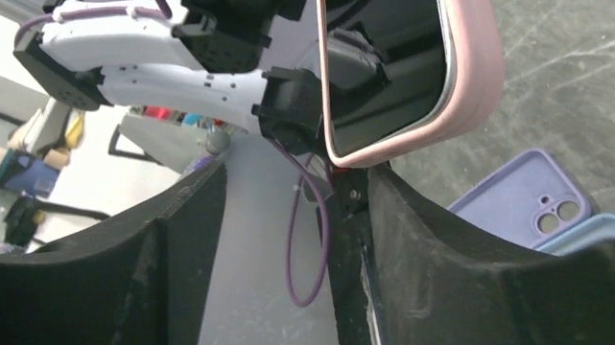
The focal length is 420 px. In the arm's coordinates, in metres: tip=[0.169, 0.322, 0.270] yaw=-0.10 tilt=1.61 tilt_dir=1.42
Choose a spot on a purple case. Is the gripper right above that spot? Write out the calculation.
Purple case: at (517, 203)
Spot straight below the gripper: (603, 326)
Offset right in the image: about -0.022 m
Offset up in the image: about 0.100 m
Image right, in the arm's axes = (cos(yaw), sin(yaw)) = (cos(-0.10), sin(-0.10)) = (0.995, -0.100)
Image up, in the arm's axes = (-sin(yaw), cos(yaw)) = (0.100, 0.995)
Move = offset right * image right + offset up * image up = -0.022 * (0.995, -0.100) + 0.100 * (0.100, 0.995) = (-0.012, 0.102) m
New position = tip + move = (0.169, 0.322) + (-0.012, 0.102) = (0.157, 0.424) m
Length of the move = sqrt((-0.012)^2 + 0.102^2) = 0.103 m
Lined up (within 0.02 m)? 0.103 >= 0.02, so no
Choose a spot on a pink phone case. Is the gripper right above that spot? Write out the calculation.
Pink phone case: at (472, 103)
Spot straight below the gripper: (603, 326)
Offset right in the image: about 0.071 m, after correcting for the viewing angle (in raw pixels, the point is left of the landing spot)
Offset up in the image: about -0.029 m, after correcting for the viewing angle (in raw pixels, the point is above the landing spot)
Image right, in the arm's axes = (cos(yaw), sin(yaw)) = (cos(-0.10), sin(-0.10)) = (0.995, -0.100)
Image up, in the arm's axes = (-sin(yaw), cos(yaw)) = (0.100, 0.995)
Move = offset right * image right + offset up * image up = 0.071 * (0.995, -0.100) + (-0.029) * (0.100, 0.995) = (0.068, -0.036) m
New position = tip + move = (0.169, 0.322) + (0.068, -0.036) = (0.237, 0.286) m
Length of the move = sqrt(0.068^2 + (-0.036)^2) = 0.077 m
Lined up (within 0.02 m)? 0.077 >= 0.02, so no
